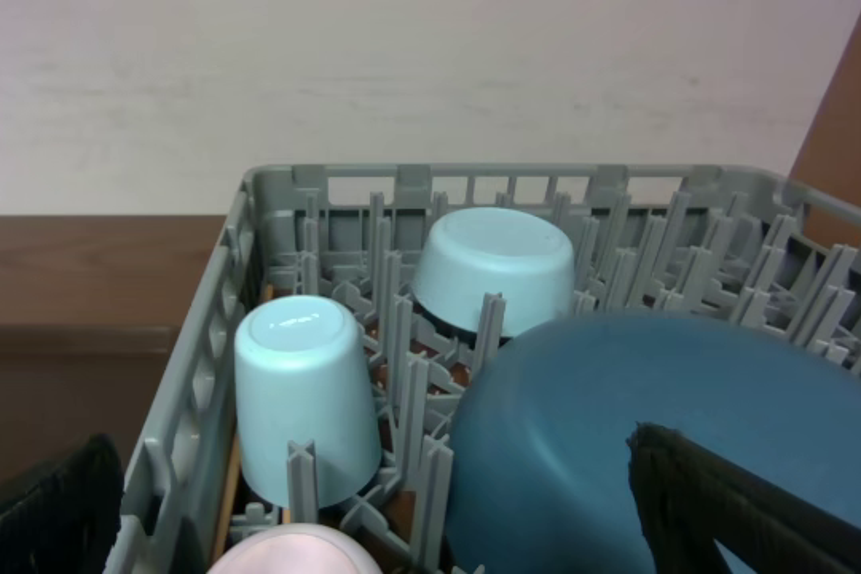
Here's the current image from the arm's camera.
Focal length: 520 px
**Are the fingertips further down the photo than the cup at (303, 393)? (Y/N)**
Y.

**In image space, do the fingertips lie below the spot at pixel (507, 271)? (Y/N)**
Y.

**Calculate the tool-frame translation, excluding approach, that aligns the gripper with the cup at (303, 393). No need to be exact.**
Left: 0.03 m; down: 0.06 m.

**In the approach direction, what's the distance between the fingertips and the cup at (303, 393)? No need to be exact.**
0.11 m.

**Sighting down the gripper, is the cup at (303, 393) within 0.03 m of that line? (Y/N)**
N.

